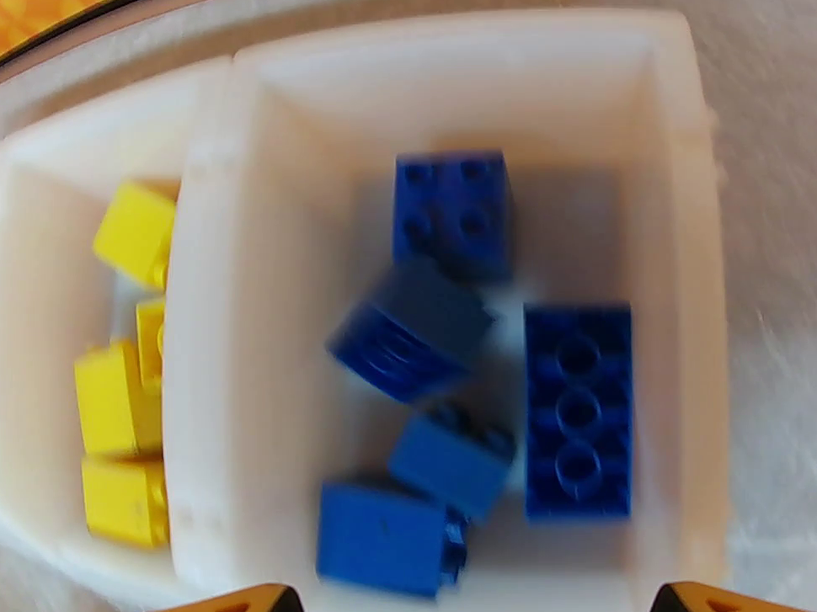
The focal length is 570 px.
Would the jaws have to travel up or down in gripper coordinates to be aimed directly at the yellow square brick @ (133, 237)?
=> up
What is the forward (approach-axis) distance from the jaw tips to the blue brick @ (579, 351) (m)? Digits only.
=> 0.083
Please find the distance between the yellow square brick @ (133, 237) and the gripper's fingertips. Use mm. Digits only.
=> 178
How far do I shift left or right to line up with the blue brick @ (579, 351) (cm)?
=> right: 3.2
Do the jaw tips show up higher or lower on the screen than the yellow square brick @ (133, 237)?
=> lower
